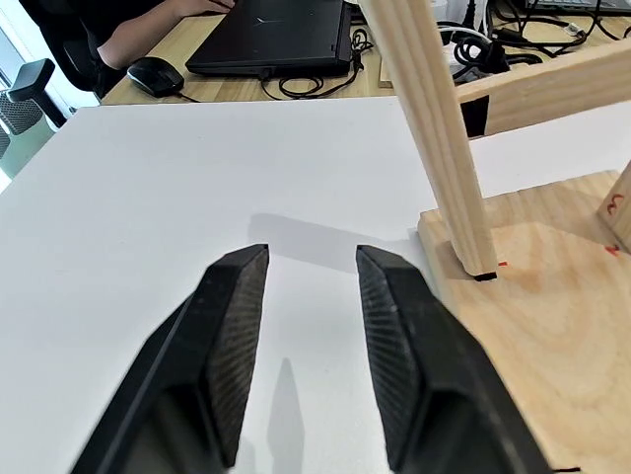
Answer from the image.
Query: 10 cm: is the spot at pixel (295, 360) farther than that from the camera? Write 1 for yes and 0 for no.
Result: 1
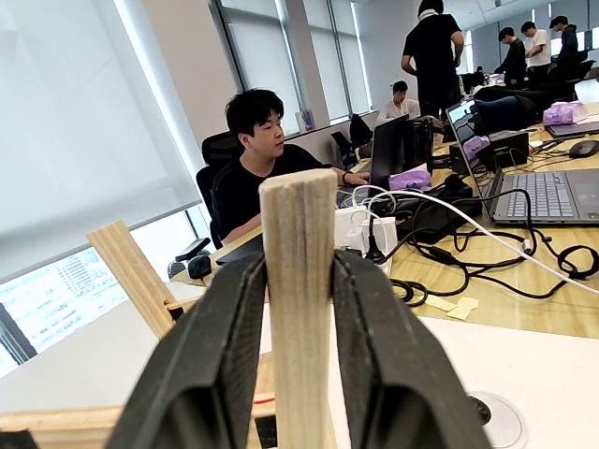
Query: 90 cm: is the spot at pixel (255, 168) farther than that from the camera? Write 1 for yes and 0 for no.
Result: 1
